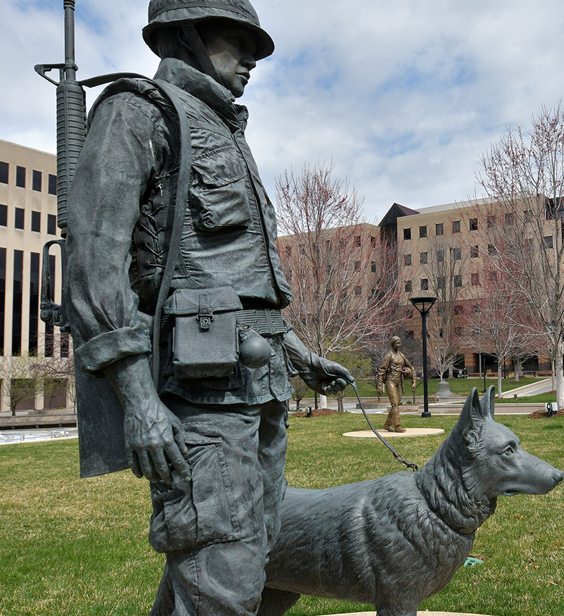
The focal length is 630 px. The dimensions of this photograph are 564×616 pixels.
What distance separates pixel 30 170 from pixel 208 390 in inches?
1871

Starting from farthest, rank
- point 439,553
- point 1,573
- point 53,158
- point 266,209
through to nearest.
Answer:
point 53,158, point 1,573, point 439,553, point 266,209

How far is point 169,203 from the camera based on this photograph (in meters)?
2.24

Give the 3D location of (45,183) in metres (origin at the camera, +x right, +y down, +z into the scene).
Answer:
(-17.33, -9.10, 46.08)

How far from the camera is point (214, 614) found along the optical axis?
80.5 inches

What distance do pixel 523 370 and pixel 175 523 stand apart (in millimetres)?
60349

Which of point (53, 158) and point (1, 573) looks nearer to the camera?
point (1, 573)

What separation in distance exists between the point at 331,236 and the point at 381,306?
11.2 ft

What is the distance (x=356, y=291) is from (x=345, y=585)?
22.9 meters

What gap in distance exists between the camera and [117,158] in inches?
83.7

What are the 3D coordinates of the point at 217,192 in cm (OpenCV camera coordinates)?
(-23, -42, 228)

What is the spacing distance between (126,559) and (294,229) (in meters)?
18.5

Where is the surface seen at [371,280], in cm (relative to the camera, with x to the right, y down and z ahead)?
(436, -132, 3071)

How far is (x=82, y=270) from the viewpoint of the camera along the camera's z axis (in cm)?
202

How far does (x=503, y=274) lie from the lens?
25214mm

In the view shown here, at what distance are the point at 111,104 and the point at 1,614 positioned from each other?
4538mm

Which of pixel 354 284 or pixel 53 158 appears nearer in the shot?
pixel 354 284

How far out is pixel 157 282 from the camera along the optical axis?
2.22m

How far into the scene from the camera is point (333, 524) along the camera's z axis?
312 centimetres

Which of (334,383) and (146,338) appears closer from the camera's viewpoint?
(146,338)

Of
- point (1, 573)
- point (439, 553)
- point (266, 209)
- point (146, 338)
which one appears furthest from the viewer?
point (1, 573)

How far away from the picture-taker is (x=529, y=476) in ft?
10.1

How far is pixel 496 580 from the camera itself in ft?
18.1
